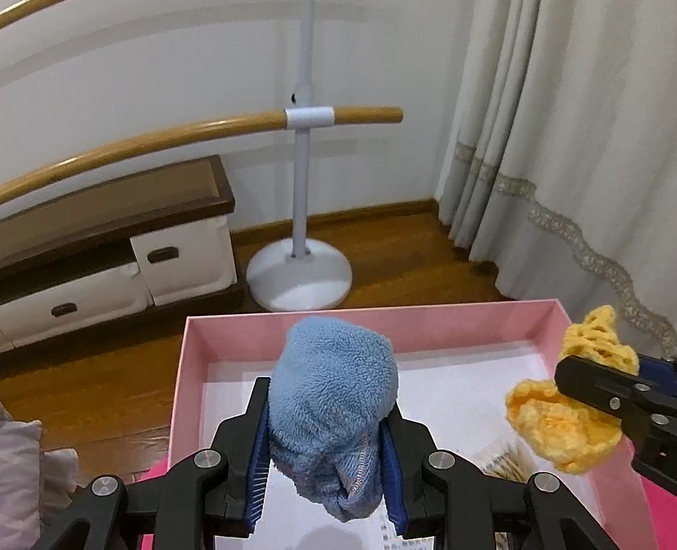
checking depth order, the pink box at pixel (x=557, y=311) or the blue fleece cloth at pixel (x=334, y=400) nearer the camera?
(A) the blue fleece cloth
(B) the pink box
(A) the blue fleece cloth
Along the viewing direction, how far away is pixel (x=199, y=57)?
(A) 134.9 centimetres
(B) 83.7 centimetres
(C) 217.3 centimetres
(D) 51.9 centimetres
(B) 83.7 centimetres
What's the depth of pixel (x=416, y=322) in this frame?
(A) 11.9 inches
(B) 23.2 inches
(A) 11.9 inches
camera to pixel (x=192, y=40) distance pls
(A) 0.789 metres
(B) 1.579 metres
(A) 0.789 metres
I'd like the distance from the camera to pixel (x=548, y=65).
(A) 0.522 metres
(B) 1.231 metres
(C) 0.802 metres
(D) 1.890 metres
(C) 0.802 metres
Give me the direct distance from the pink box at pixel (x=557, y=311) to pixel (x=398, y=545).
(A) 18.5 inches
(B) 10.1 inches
(B) 10.1 inches
